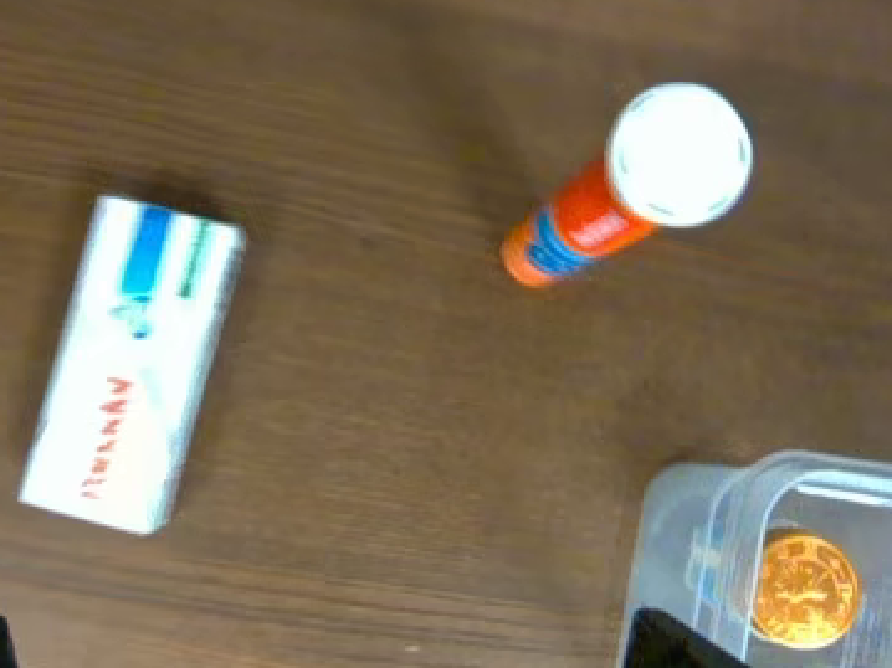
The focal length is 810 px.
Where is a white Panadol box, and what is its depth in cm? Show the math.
Pixel: (162, 257)
Edges: (92, 519), (173, 212)
Apparent span = √((173 − 92)² + (519 − 212)²) = 318 px
Physical span ≈ 12.1 cm
Distance from the camera = focal length × physical span / apparent span = 810 × 12.1 / 318 = 30.8 cm
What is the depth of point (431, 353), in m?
0.33
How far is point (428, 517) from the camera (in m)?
0.33
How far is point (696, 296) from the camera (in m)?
0.33
